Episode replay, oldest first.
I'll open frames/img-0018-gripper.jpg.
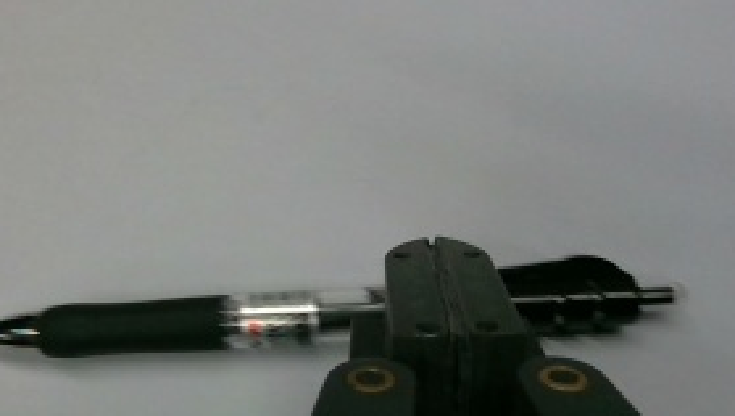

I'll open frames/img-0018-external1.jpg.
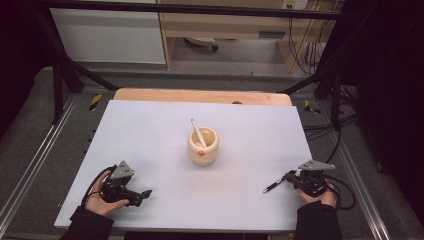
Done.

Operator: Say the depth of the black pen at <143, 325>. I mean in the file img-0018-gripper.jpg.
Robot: 11.8 cm
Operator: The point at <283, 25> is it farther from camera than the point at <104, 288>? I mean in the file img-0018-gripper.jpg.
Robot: Yes
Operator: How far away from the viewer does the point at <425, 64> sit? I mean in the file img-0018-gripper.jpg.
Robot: 16.2 cm
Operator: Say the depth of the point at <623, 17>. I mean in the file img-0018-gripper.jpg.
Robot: 16.7 cm
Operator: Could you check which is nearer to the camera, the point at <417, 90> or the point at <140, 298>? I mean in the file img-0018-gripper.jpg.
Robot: The point at <140, 298>
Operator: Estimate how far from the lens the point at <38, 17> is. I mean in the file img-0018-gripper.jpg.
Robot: 17.7 cm
